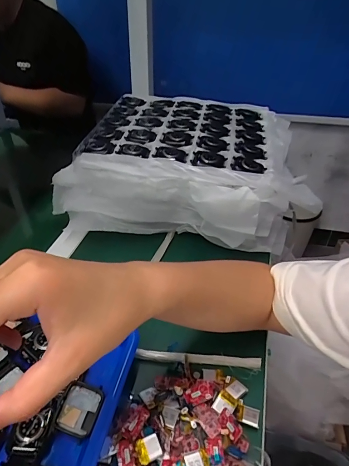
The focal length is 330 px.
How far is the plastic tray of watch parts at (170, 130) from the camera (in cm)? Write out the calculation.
Edge pixels: (82, 140), (268, 157)
True size ≈ 29.8 cm
Apparent size = √((268 - 82)² + (157 - 140)²) = 187 px
Depth = focal length · true size / apparent size = 330 · 29.8 / 187 = 52.6 cm
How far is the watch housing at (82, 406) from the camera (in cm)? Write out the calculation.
Edge pixels: (89, 386), (70, 434)
True size ≈ 4.8 cm
Apparent size = √((89 - 70)² + (434 - 386)²) = 52 px
Depth = focal length · true size / apparent size = 330 · 4.8 / 52 = 30.5 cm
